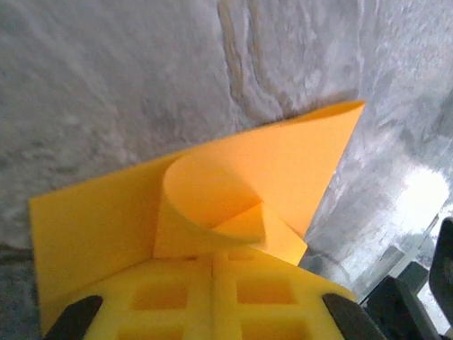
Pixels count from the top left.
Am I to the right of the orange-yellow paper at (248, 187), meaning I should slide left?
A) Yes
B) No
B
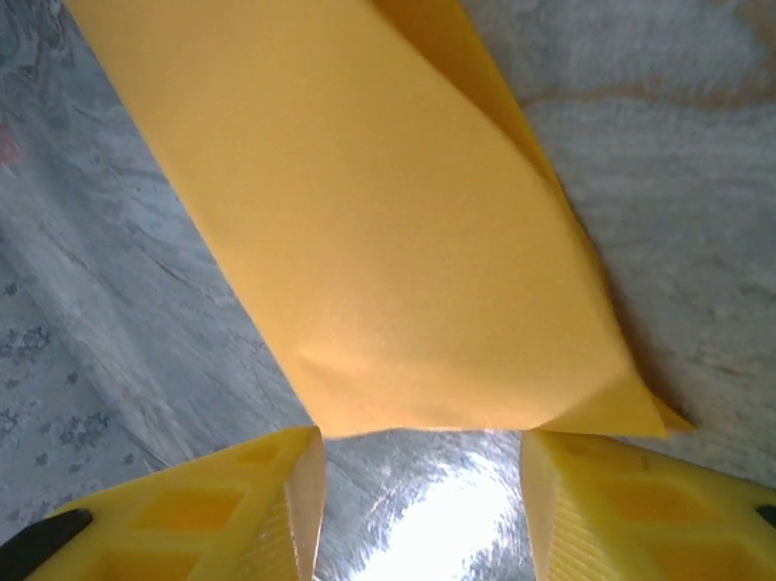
Am I to the right of the orange-yellow paper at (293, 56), meaning I should slide left?
A) No
B) Yes
B
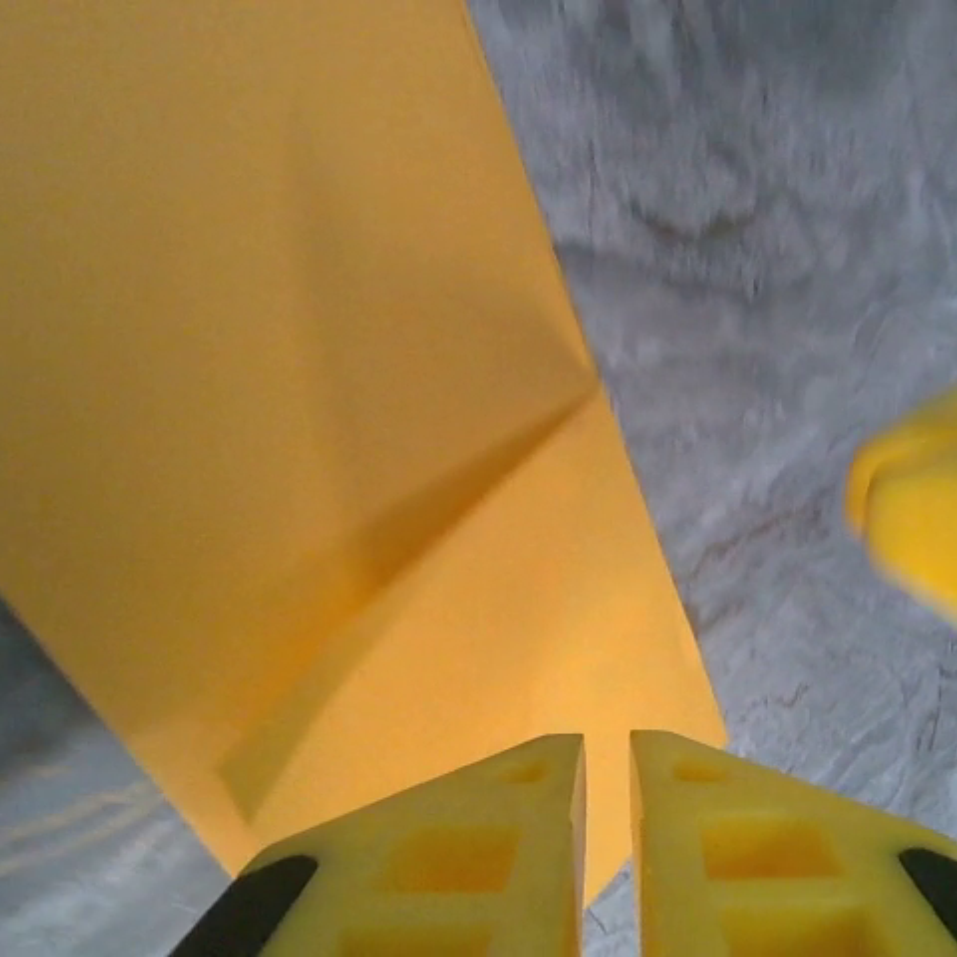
Am I to the right of the orange-yellow paper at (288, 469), meaning I should slide left?
A) Yes
B) No
A
